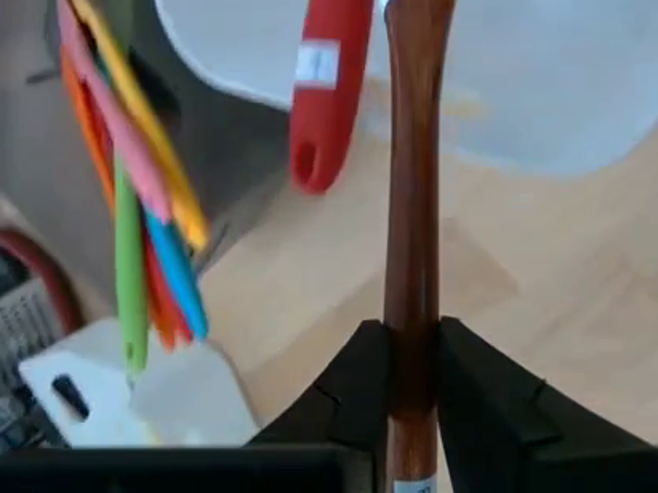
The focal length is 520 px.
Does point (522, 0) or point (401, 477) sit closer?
point (401, 477)

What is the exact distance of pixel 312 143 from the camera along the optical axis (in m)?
0.13

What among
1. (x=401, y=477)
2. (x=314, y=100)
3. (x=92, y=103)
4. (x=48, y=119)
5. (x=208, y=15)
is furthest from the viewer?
(x=48, y=119)

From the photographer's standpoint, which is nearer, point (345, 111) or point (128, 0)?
point (345, 111)

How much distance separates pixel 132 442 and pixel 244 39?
0.48m

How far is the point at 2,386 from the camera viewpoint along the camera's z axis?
0.53 metres

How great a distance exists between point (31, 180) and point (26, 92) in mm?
61

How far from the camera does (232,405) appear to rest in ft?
1.36

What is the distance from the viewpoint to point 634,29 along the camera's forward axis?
15.5 centimetres

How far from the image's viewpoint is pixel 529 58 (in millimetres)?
176

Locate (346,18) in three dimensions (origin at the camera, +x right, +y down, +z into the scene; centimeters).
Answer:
(0.4, -5.4, 12.3)

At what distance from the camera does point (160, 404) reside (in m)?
0.38

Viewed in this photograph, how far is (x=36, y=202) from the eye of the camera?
0.30 meters

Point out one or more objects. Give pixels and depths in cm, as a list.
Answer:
- long brown wooden spoon (413,170): 9.6 cm

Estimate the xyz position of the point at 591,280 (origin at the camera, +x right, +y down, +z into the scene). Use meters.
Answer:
(0.112, 0.015, 0.215)

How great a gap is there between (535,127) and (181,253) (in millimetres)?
139

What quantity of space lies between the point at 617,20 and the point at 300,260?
207 millimetres

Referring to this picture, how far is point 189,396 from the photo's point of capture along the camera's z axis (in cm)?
39.0
